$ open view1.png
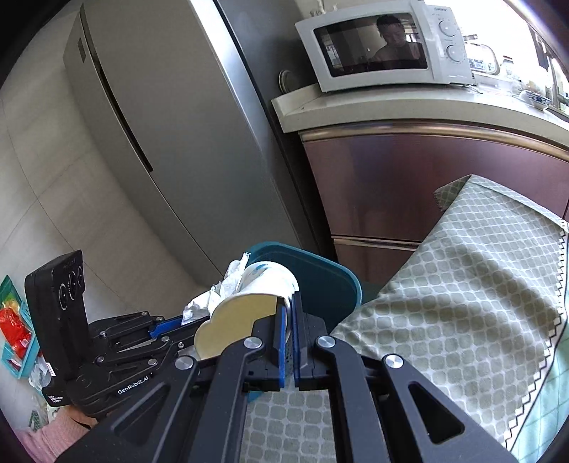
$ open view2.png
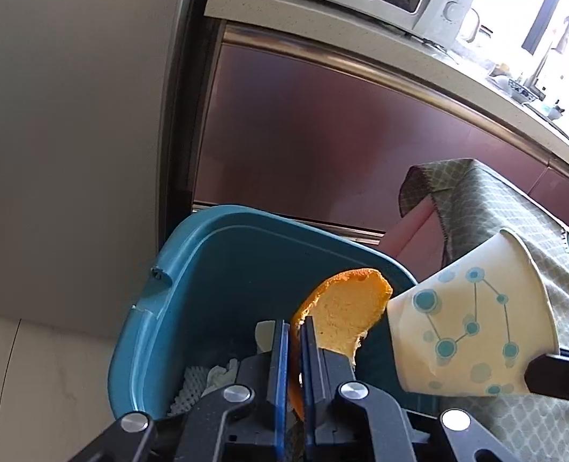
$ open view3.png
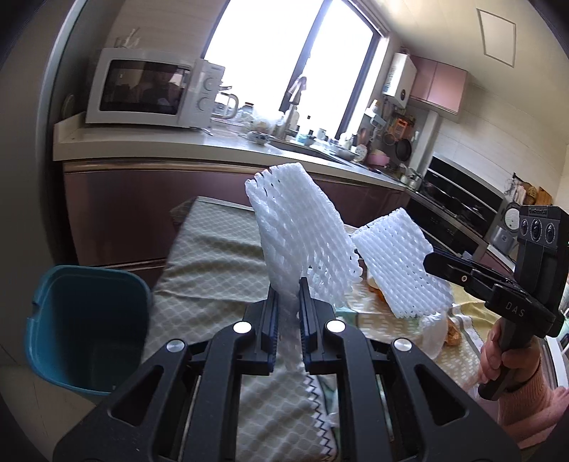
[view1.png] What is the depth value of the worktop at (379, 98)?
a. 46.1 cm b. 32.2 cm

b.

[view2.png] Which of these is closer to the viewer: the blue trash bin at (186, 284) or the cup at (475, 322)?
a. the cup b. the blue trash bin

a.

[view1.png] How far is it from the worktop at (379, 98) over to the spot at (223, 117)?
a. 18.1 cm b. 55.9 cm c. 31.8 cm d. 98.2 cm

c.

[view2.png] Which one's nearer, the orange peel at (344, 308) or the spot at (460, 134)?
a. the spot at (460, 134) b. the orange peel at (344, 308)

b.

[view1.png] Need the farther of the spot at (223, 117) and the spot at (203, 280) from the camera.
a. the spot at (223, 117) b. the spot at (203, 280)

b.

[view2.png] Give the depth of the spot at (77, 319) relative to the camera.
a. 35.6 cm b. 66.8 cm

b.

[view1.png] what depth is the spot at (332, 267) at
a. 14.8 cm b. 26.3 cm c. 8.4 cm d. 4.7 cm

b.

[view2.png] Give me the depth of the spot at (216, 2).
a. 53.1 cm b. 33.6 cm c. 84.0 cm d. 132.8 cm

b.

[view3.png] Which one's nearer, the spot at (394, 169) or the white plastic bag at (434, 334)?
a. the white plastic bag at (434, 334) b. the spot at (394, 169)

a.

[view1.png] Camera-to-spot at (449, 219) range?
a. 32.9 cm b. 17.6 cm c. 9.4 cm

b.

